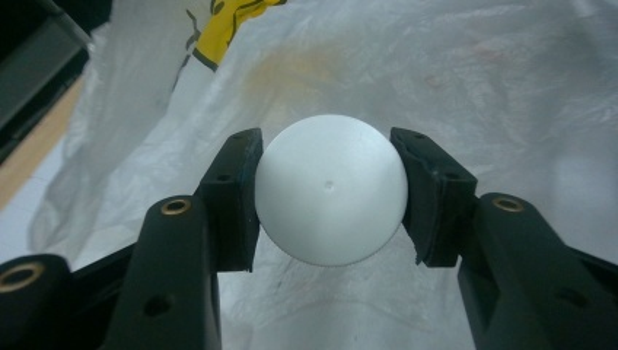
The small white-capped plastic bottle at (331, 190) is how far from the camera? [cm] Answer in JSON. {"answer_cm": 7.7}
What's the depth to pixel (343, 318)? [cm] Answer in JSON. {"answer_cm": 16.8}
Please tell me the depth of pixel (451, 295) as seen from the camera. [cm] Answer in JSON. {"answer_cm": 16.0}
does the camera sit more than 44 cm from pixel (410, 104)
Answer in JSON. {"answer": false}
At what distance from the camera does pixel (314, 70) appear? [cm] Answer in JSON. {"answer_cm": 27.2}
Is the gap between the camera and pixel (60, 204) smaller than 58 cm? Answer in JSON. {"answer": true}
